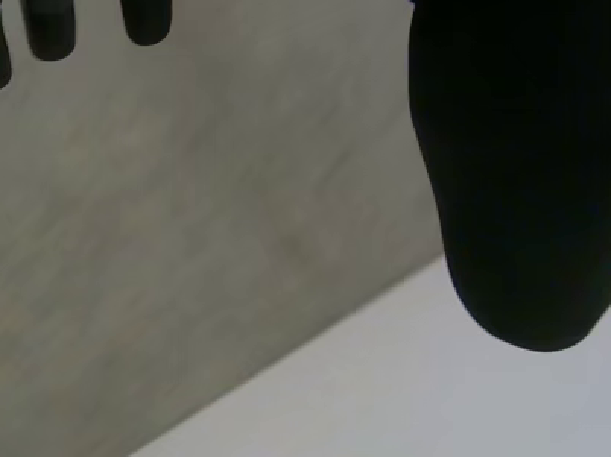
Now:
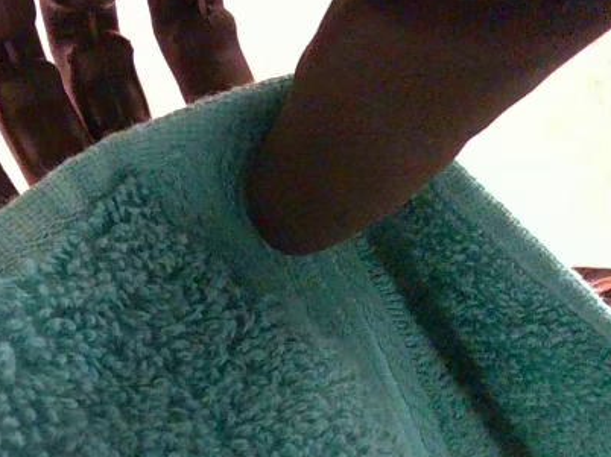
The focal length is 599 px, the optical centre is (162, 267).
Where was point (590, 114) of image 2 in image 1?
out of view
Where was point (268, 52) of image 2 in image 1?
out of view
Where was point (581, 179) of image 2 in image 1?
out of view
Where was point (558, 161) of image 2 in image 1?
out of view
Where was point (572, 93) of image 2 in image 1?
out of view
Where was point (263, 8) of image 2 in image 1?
out of view
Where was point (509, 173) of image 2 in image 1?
out of view
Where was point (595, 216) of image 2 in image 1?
out of view
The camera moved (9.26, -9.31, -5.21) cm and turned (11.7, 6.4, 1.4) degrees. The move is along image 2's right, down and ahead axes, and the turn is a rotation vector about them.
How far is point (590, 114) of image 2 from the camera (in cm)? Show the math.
In image 1: out of view, so can't triangulate
Depth by eye: about 112.6 cm
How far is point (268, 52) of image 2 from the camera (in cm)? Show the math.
In image 1: out of view, so can't triangulate
Depth by eye: about 85.2 cm
